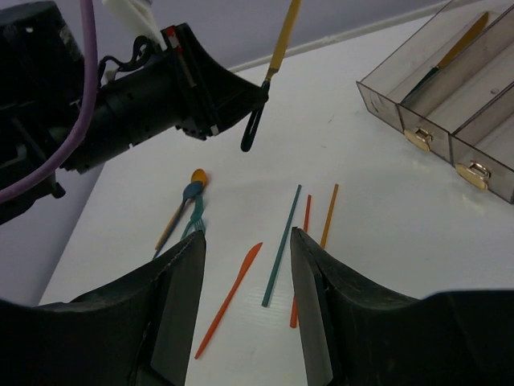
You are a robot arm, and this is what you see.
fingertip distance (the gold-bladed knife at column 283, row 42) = 263mm
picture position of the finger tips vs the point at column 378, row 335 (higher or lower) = Higher
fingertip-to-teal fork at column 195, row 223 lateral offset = Left 107mm
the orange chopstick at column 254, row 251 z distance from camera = 483mm
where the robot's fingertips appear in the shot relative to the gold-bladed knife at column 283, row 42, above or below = Below
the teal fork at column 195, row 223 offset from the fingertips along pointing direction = 250mm
